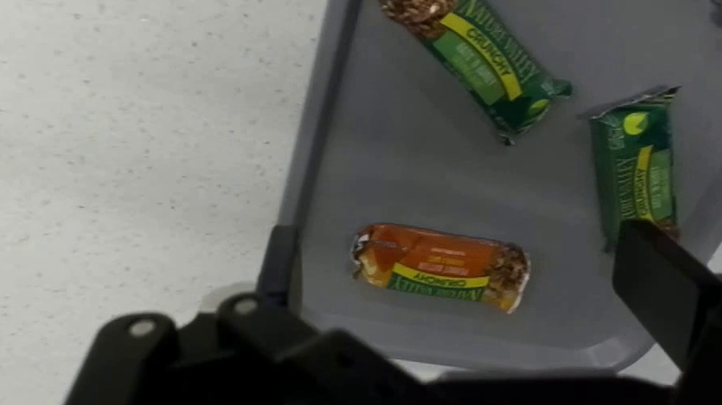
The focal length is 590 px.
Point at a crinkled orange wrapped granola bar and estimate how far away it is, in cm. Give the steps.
Location: (439, 265)
Edge pixels: (353, 247), (527, 282)
Span in pixels = √((527 - 353)² + (282 - 247)²) = 177 px
Real span ≈ 12.4 cm
Depth = focal length × real span / span in pixels = 590 × 12.4 / 177 = 41.3 cm
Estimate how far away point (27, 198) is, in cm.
37.9
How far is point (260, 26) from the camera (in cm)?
33.7
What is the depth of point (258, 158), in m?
0.376
